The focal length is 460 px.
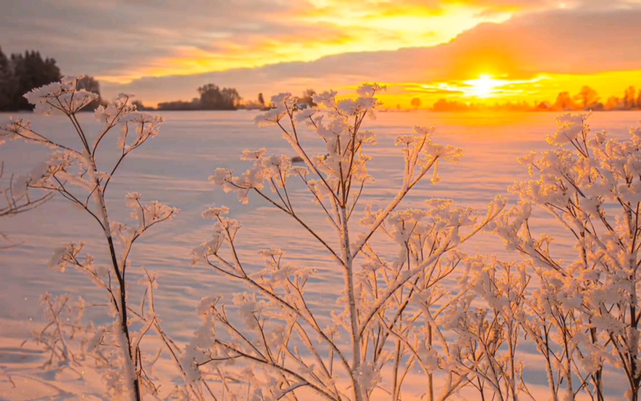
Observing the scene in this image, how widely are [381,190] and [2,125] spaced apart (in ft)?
58.0

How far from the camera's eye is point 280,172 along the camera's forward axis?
2.51m

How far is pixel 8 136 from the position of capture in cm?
227

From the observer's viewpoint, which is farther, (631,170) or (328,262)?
(328,262)

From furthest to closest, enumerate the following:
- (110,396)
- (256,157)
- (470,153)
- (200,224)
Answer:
(470,153) → (200,224) → (110,396) → (256,157)

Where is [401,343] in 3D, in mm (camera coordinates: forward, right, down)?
(4094, 724, 1275)

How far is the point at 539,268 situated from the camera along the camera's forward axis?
10.9ft

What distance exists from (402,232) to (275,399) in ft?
3.91

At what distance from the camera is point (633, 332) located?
2.79m

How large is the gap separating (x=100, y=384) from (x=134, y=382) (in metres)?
4.05

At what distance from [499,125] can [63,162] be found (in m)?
59.9

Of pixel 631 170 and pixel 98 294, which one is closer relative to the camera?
pixel 631 170

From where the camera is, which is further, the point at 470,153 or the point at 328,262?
the point at 470,153

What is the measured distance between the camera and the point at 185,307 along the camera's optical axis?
8.72m

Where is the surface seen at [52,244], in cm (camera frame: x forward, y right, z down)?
(1355, -789, 130)

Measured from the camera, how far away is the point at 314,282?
9.67 meters

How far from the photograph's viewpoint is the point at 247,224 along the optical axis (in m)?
15.1

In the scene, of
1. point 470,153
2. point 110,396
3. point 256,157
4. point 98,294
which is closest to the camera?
point 256,157

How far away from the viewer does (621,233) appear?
3199 mm

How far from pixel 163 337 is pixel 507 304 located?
2347mm

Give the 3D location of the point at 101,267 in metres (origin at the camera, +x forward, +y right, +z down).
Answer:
(3.10, -1.48, 0.45)

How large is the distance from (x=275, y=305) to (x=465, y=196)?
15240 mm

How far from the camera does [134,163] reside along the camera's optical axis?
29.6 metres
